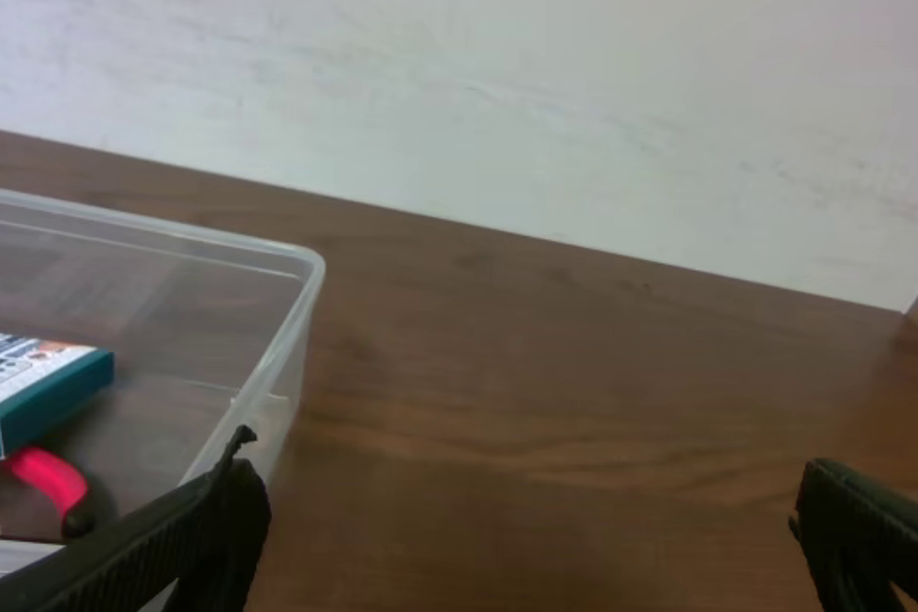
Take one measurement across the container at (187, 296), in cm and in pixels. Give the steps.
Physical size ≈ 13.9 cm
Opposite edges: (102, 507), (156, 219)
Size in the image = √((156 − 102)² + (507 − 219)²) = 293 px
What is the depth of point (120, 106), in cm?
53.7
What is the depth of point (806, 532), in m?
0.093
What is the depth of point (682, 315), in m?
0.548
